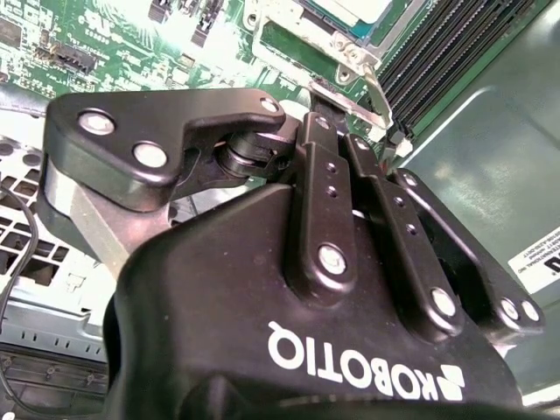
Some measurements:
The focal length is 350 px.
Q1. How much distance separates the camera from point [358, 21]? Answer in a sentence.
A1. The depth of point [358, 21] is 0.163 meters.

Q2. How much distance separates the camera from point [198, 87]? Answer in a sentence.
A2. The depth of point [198, 87] is 0.191 meters.

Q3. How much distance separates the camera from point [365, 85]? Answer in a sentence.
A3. The depth of point [365, 85] is 0.191 meters.

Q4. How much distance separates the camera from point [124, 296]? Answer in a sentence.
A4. The depth of point [124, 296] is 0.054 meters.

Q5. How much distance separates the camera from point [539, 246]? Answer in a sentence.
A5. The depth of point [539, 246] is 0.131 meters.

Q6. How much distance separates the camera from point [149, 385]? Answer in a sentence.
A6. The depth of point [149, 385] is 0.045 meters.

